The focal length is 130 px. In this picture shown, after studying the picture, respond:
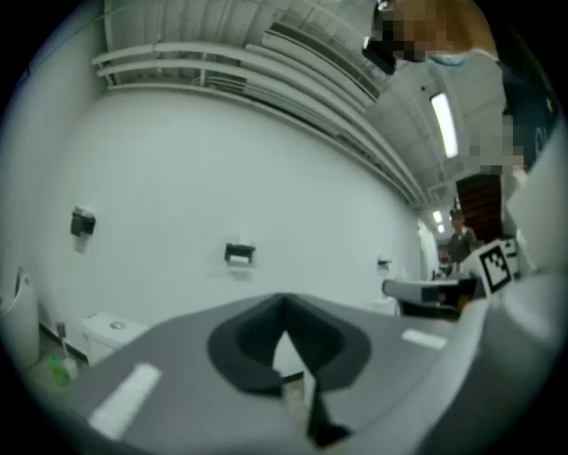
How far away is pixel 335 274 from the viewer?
111.9cm

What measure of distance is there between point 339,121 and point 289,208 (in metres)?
1.22

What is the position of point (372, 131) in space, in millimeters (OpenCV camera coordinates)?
(1228, -1351, 1464)

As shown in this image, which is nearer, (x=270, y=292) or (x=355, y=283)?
(x=270, y=292)

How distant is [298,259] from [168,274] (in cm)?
84.4

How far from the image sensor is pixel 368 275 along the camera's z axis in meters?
1.36

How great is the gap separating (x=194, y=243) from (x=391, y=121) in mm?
2598

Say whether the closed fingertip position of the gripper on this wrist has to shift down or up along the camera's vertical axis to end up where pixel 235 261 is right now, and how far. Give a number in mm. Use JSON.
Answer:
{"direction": "down", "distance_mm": 142}

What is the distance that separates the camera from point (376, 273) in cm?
145.6

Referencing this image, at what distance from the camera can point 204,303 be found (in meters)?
0.63

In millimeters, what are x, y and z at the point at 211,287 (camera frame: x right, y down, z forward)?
(-423, 351, 669)

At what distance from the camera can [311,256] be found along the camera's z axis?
103.3 cm

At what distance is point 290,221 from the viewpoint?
101.4cm

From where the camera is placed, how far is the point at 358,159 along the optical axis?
1.83 m

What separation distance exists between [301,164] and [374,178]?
1.64m

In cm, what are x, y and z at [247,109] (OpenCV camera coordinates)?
(-39.0, -118.1, 107.5)

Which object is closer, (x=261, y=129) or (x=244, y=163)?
(x=244, y=163)

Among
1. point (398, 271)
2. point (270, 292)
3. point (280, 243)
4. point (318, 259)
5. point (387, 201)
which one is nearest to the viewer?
point (270, 292)

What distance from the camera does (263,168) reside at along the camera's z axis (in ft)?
3.31

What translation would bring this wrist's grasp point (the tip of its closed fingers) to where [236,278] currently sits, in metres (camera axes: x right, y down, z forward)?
(-0.304, 0.263, 0.639)

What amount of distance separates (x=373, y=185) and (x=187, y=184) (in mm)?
2429

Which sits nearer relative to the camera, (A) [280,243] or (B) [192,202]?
(B) [192,202]

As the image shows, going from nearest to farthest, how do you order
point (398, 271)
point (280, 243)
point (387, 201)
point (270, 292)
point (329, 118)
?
1. point (270, 292)
2. point (280, 243)
3. point (329, 118)
4. point (398, 271)
5. point (387, 201)

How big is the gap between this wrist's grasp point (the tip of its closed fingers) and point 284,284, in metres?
0.84

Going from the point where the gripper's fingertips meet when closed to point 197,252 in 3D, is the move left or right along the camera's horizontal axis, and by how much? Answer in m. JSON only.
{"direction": "left", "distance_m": 0.513}

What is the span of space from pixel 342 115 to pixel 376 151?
2.588 feet

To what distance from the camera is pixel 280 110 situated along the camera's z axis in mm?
1148
